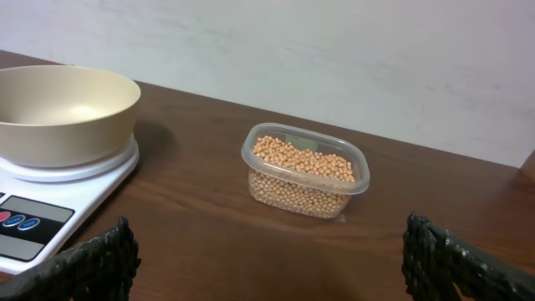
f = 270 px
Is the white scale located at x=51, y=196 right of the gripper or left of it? left
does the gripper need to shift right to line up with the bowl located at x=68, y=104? no
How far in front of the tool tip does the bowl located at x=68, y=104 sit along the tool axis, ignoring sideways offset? 27.9 cm
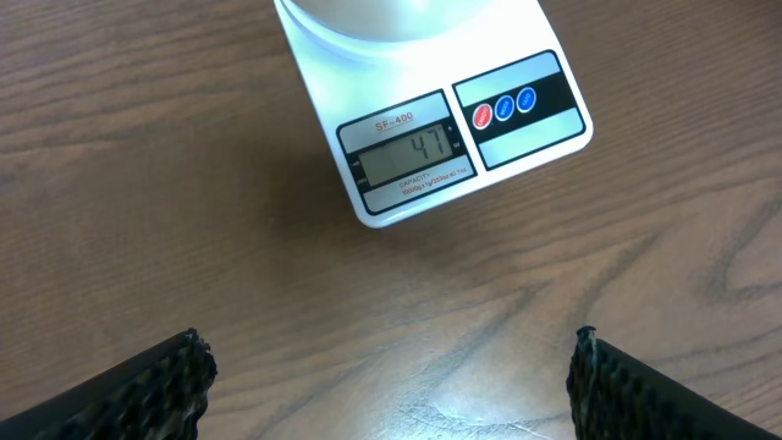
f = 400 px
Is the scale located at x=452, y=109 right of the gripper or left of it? right
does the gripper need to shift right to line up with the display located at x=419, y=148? yes
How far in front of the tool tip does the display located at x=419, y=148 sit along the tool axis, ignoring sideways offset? 15.2 cm
